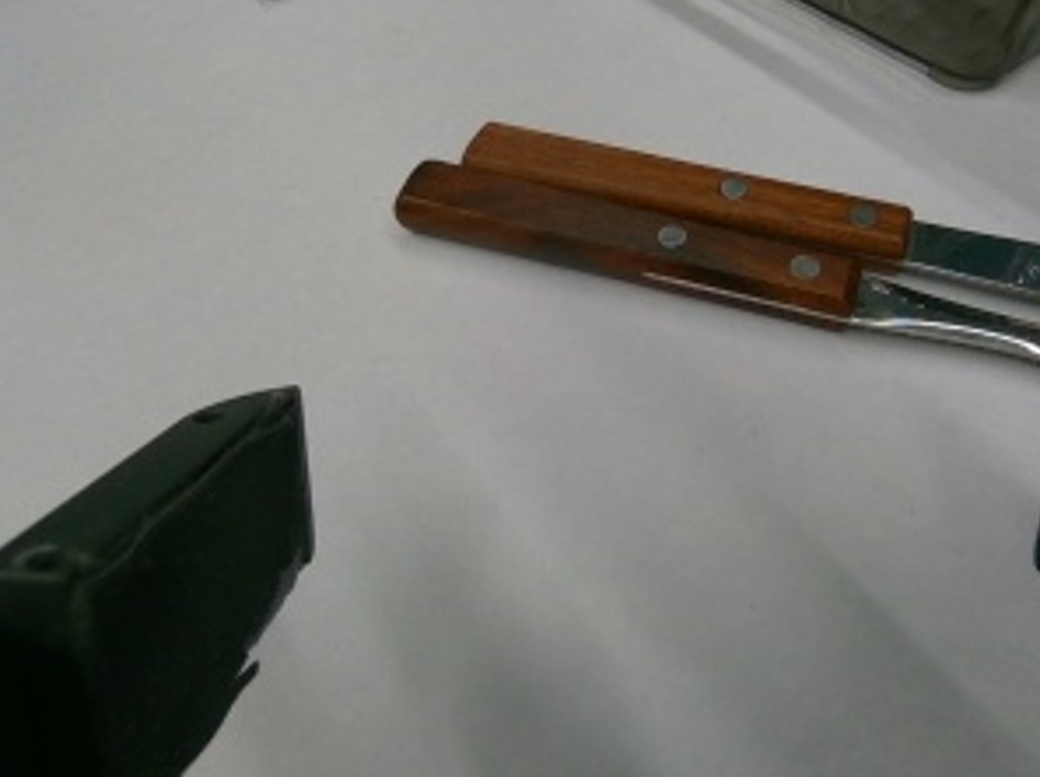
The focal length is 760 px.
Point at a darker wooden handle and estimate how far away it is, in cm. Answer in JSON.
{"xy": [474, 208], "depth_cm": 15.9}
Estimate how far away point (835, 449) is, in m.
0.13
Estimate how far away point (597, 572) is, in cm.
12.2
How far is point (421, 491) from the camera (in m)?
0.13
